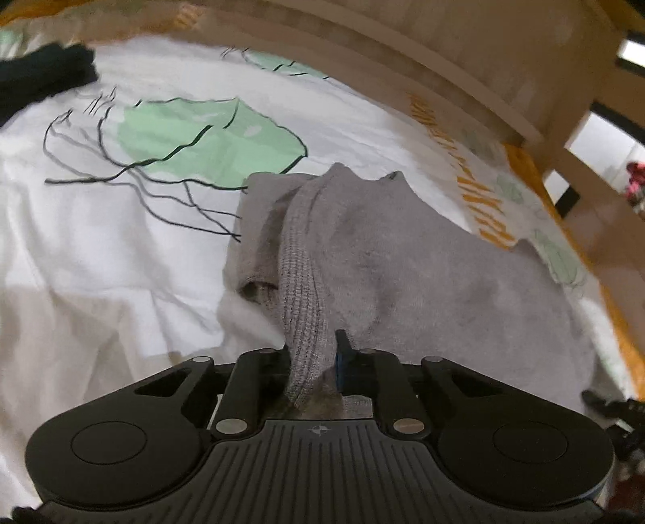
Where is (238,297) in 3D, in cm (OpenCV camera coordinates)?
(-4.2, 1.5, 15.3)

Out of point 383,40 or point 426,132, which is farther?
point 383,40

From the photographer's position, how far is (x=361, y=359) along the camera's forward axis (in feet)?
0.337

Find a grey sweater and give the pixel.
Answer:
(383,258)

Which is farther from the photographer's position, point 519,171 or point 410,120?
point 519,171

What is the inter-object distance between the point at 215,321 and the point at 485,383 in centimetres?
12.1

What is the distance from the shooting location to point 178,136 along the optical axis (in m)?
0.242

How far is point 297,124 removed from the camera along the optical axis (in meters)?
0.379

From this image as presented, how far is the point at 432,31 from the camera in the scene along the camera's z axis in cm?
74.0

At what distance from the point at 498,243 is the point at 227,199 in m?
0.368

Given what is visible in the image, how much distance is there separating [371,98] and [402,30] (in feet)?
1.438

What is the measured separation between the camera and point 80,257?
12.7 cm

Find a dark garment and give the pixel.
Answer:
[44,76]

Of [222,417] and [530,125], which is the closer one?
[222,417]

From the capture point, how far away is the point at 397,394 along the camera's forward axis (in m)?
0.074

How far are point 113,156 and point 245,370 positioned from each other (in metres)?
0.218

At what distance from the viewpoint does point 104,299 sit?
0.120m

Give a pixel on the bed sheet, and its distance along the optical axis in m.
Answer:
[100,258], 0.134 m

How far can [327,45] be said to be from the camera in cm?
78.9

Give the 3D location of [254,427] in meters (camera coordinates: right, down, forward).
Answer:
(-0.015, 0.036, 0.061)
